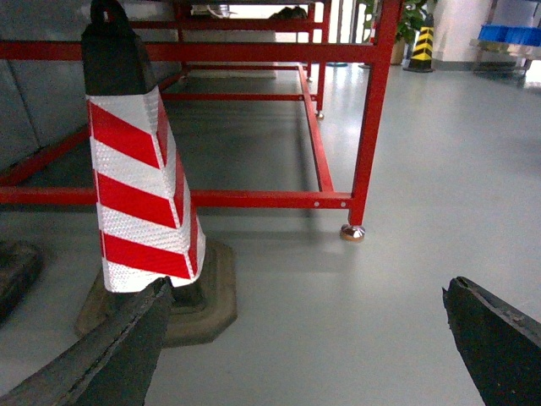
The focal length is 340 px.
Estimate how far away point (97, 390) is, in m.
0.07
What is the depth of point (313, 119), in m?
1.76
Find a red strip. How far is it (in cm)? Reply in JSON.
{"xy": [112, 130], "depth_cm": 61.1}
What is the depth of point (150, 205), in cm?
67.8
